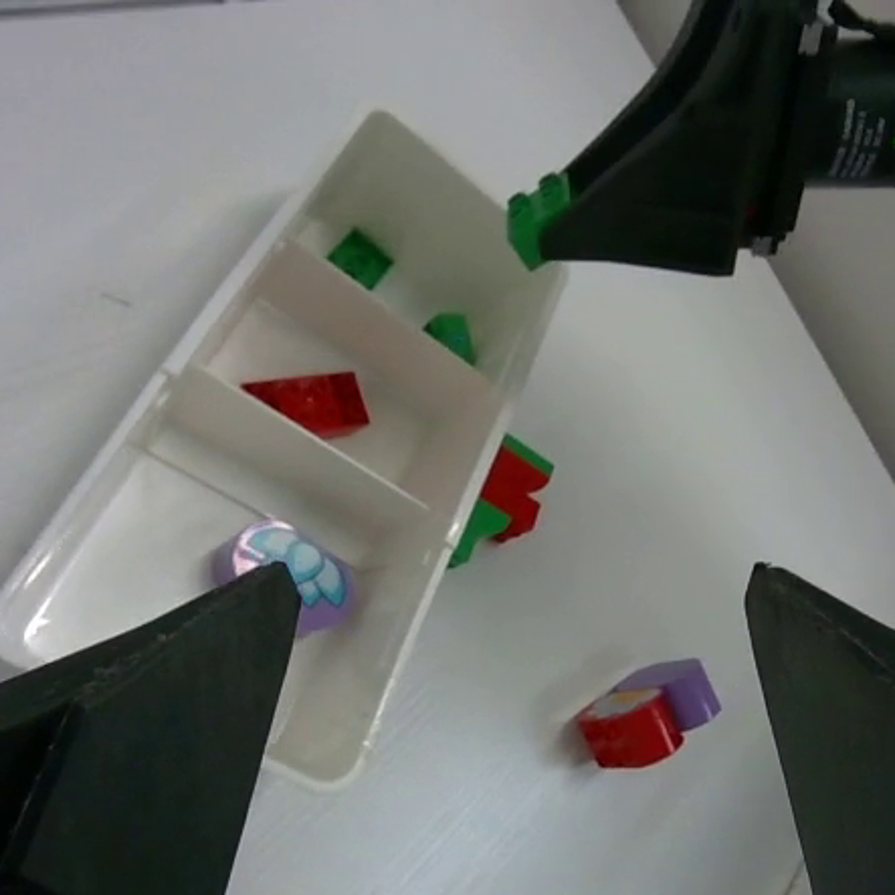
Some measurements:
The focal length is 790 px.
If the camera were rotated 180 degrees about its viewing axis, would the green lego seen at (358, 253) appear to the right of the gripper?

Yes.

Does the right side of the frame lie nearer to the purple brick seen at (681, 681) than the left side does?

Yes.

Pushing the purple brick seen at (681, 681) from its left side in the image, would it travel toward the middle or the edge of the photo?

The edge.

Seen from the camera, to align the gripper with the green lego seen at (358, 253), should I move the green lego seen at (358, 253) right or left?

Right.

